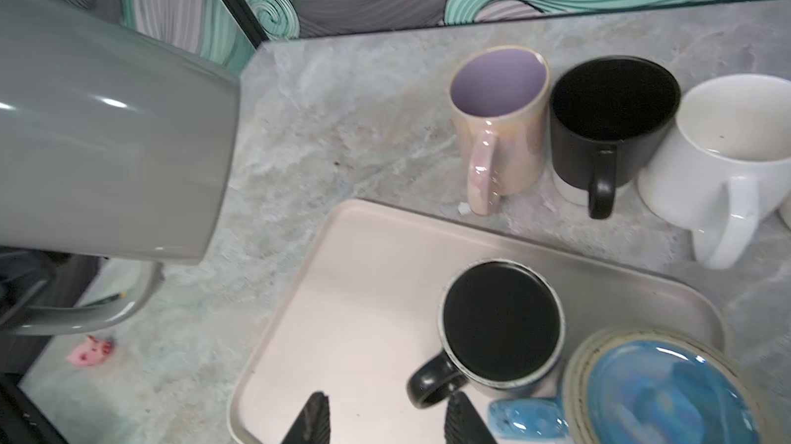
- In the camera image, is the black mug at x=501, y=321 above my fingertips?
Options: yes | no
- yes
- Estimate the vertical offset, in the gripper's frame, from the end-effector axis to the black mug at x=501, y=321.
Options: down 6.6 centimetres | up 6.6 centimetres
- down 6.6 centimetres
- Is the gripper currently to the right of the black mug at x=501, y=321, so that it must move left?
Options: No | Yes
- No
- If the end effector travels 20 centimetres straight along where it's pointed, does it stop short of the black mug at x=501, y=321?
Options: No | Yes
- No
